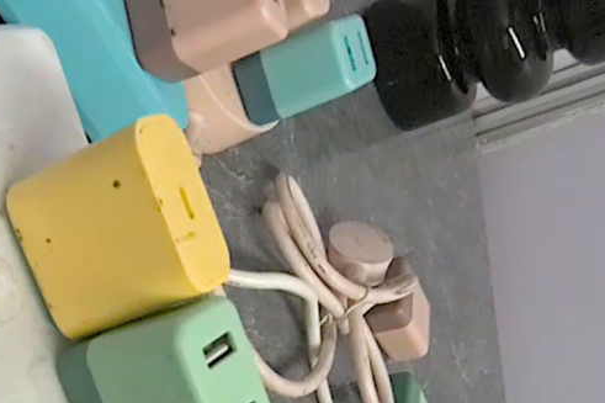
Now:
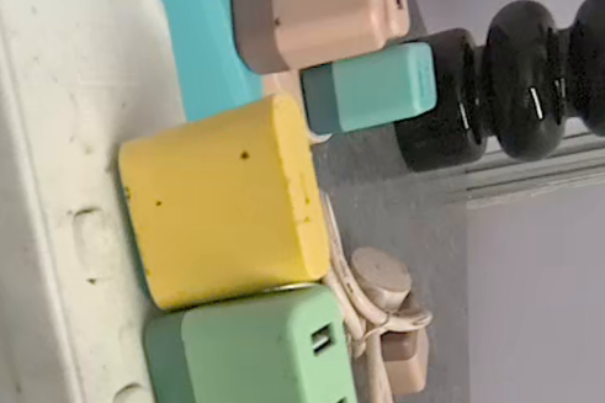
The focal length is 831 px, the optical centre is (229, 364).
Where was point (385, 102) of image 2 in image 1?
[317, 84]
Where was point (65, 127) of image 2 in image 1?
out of view
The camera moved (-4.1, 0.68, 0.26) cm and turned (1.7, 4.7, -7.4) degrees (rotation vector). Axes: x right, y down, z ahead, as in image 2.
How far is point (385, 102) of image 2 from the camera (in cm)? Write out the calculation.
Match in image 1: (317, 84)
Lens distortion: small, but non-square pixels can throw off triangulation
Estimated depth: about 32.0 cm
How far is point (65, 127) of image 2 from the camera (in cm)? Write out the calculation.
Match in image 1: out of view, so can't triangulate
Estimated depth: about 19.0 cm
